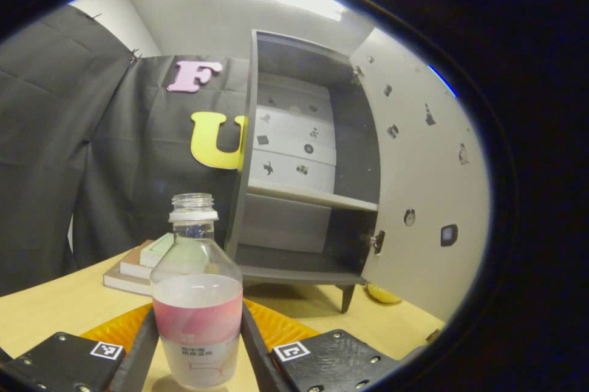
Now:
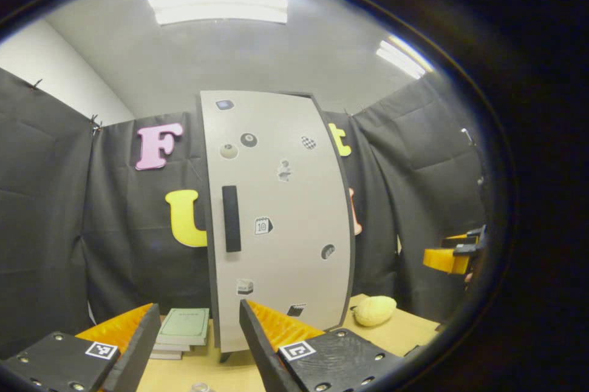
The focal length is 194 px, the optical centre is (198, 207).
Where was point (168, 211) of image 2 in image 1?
[191, 128]
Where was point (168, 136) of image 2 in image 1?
[206, 70]
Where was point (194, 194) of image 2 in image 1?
[222, 118]
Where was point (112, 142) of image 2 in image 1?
[147, 69]
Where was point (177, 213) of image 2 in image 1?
[200, 131]
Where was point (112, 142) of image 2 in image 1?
[148, 68]
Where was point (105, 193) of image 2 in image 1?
[128, 106]
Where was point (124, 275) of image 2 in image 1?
[123, 190]
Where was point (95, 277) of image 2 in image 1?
[89, 190]
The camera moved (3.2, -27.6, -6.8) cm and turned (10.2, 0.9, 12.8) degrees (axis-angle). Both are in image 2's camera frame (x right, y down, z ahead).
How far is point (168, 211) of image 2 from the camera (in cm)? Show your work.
Same point in image 1: (191, 128)
Lens distortion: too large to triangulate
Depth by eye ≈ 99.7 cm
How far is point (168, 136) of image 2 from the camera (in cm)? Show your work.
Same point in image 1: (206, 70)
Lens distortion: too large to triangulate
Depth by eye ≈ 111.9 cm
